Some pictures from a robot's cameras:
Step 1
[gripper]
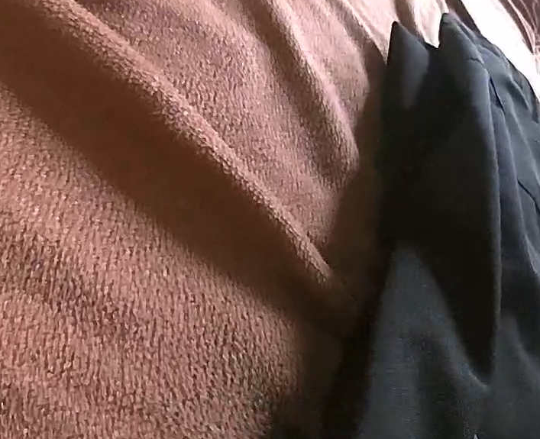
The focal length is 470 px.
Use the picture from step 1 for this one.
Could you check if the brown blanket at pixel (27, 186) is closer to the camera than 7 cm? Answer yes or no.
no
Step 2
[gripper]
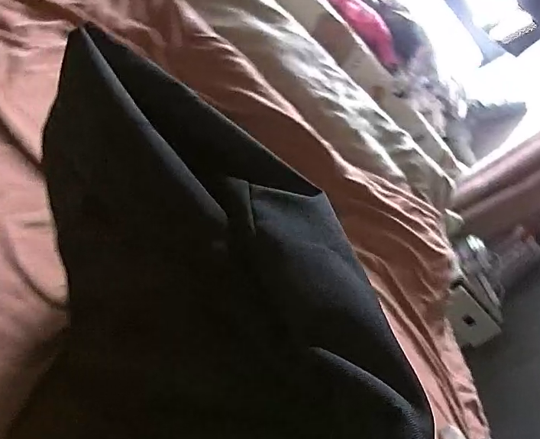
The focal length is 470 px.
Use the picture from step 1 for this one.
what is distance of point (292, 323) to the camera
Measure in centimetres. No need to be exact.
I'd say 13 cm.
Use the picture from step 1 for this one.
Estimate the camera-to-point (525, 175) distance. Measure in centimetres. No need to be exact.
Maybe 21 cm.
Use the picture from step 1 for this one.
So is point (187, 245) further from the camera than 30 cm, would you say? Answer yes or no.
no
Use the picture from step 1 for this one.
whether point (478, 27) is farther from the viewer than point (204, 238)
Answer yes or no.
yes
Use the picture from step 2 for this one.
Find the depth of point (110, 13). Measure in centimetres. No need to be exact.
70 cm, roughly.
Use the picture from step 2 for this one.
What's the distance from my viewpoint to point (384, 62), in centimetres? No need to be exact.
About 170 cm from the camera.
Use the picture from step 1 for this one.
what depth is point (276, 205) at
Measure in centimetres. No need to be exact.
Its depth is about 14 cm.
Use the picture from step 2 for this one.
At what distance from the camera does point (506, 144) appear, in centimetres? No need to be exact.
Approximately 178 cm.
